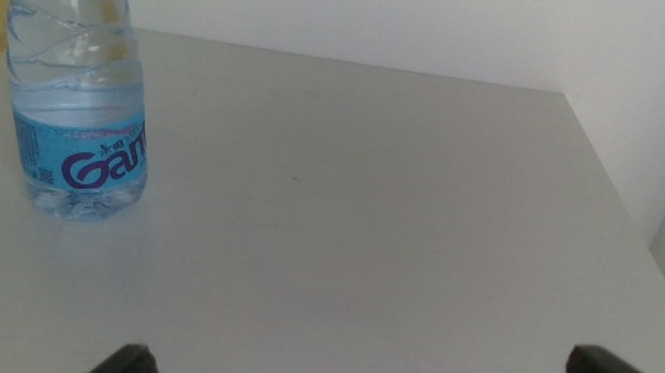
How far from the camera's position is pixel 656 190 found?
70.2 cm

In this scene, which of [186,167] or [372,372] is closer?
[372,372]

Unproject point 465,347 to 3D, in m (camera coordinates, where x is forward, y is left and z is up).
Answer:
(0.324, -0.065, -0.079)

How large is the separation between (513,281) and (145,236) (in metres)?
0.21

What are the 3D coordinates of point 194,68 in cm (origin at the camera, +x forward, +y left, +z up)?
(59.1, 12.3, 10.5)

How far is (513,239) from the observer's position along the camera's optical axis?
16.53 inches

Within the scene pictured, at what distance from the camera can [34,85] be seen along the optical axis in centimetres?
32.1

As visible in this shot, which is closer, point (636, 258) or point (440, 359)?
point (440, 359)

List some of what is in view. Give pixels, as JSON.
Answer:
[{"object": "water bottle", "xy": [78, 88]}]

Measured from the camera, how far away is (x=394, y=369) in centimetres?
30.4

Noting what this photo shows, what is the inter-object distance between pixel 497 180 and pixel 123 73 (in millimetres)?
275

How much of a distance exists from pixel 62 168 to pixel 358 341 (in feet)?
0.57

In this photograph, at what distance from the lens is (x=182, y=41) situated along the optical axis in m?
0.64

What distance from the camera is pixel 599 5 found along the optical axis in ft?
1.98

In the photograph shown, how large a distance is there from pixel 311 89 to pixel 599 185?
0.25m

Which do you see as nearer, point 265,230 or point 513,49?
point 265,230

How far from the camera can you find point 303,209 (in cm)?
41.4

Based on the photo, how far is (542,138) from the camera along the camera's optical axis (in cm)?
56.6
